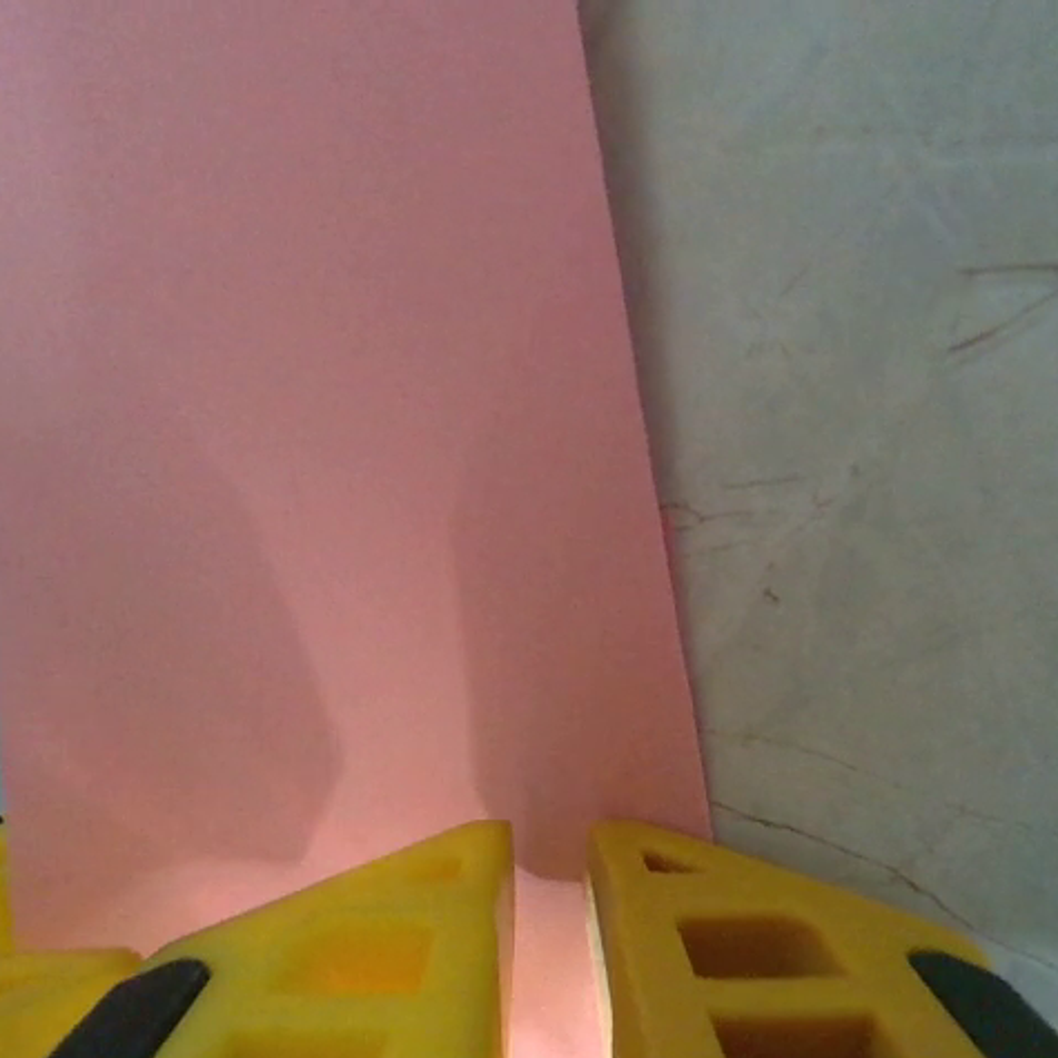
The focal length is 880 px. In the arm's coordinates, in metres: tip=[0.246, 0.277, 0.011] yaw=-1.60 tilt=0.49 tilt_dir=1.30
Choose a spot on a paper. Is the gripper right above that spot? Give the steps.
Paper: at (283, 444)
Spot straight below the gripper: (556, 864)
Offset right in the image ≈ -0.031 m
Offset up in the image ≈ 0.043 m
Image right, in the arm's axes = (cos(yaw), sin(yaw)) = (cos(-1.60), sin(-1.60)) = (-0.029, -1.000)
Image up, in the arm's axes = (-sin(yaw), cos(yaw)) = (1.000, -0.029)
Move = offset right × image right + offset up × image up = -0.031 × (-0.029, -1.000) + 0.043 × (1.000, -0.029) = (0.044, 0.030) m
New position = tip + move = (0.246, 0.277) + (0.044, 0.030) = (0.290, 0.307) m
Length of the move = √(0.044² + 0.030²) = 0.053 m
Lined up (within 0.02 m)? 0.053 ≥ 0.02, so no
